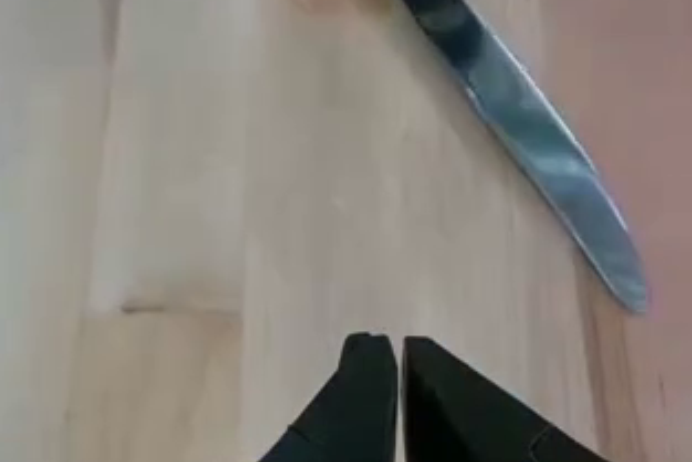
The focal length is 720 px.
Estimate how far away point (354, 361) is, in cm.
9.6
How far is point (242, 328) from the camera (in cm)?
19.0
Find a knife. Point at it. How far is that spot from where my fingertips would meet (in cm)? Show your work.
Where the fingertips would meet: at (411, 374), depth ≈ 10.9 cm
Knife: at (498, 80), depth ≈ 20.6 cm
Forward = object depth - fingertip depth = 20.6 - 10.9 = 9.7 cm
Right of the fingertips ≈ 3.5 cm
Down from the fingertips ≈ -6.7 cm
Distance = √(forward² + right² + down²) = √(9.7² + 3.5² + (-6.7)²) = 12.3 cm
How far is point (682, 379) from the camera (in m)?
0.175
